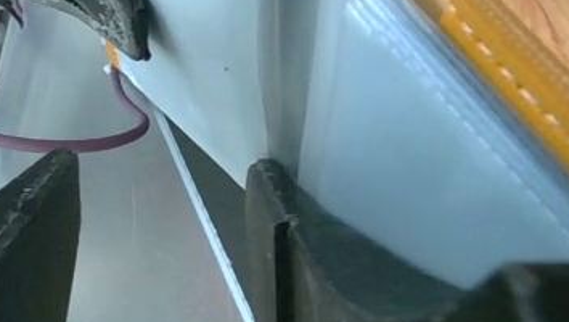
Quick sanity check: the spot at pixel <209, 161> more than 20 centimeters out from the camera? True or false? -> true
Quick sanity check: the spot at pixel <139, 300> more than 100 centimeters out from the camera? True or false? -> false
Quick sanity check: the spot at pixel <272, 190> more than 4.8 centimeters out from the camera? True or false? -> true
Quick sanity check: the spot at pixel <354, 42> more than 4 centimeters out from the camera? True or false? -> true
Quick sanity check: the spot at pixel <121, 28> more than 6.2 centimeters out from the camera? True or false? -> true
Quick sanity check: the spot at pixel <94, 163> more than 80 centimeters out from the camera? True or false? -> false
